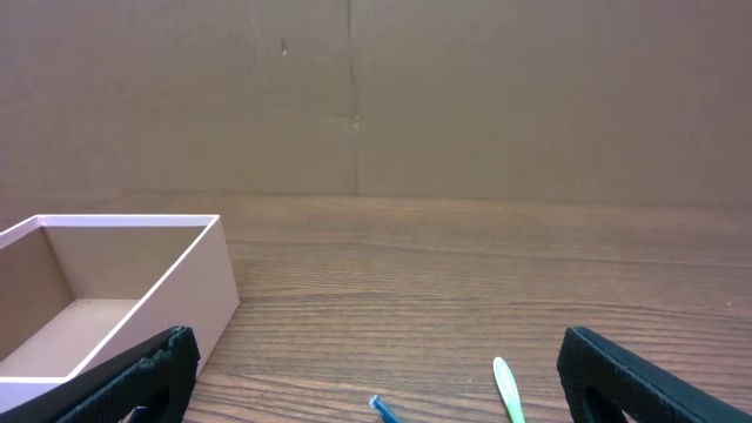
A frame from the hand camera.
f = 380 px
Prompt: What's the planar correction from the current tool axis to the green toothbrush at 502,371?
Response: Right 10.4 cm / down 17.5 cm

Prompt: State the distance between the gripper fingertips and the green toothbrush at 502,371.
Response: Roughly 25.4 cm

